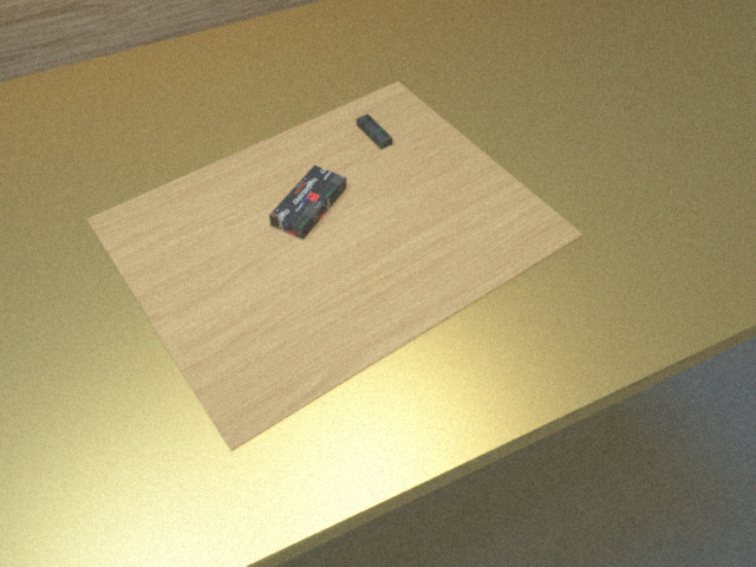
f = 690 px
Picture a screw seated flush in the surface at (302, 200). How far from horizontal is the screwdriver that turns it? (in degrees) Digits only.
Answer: 90
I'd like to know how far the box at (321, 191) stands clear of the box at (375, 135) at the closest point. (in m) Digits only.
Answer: 0.076
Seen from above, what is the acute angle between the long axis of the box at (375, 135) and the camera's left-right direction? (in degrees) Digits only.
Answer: 57
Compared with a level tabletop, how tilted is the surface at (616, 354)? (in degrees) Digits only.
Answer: 0
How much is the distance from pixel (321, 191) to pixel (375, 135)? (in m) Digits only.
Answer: 0.118
